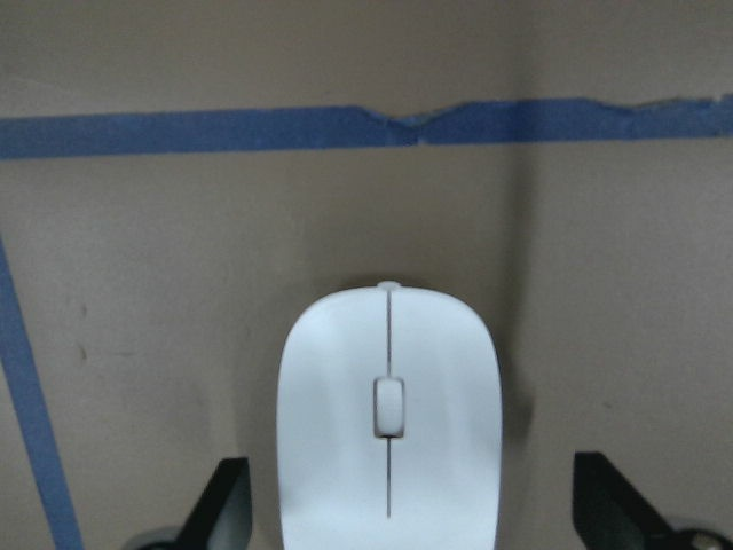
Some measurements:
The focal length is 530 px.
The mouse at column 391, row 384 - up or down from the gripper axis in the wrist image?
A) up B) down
A
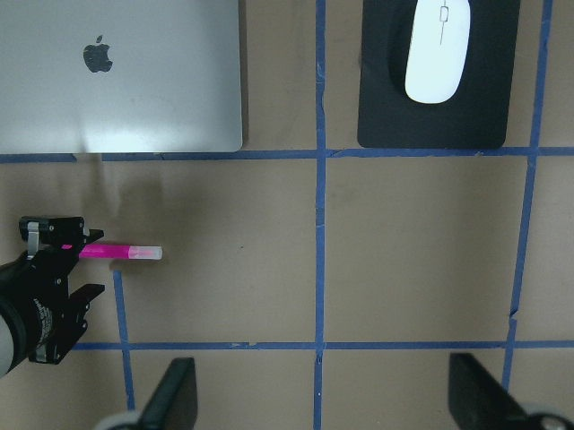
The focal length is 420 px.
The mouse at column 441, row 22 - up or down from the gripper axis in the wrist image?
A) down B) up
B
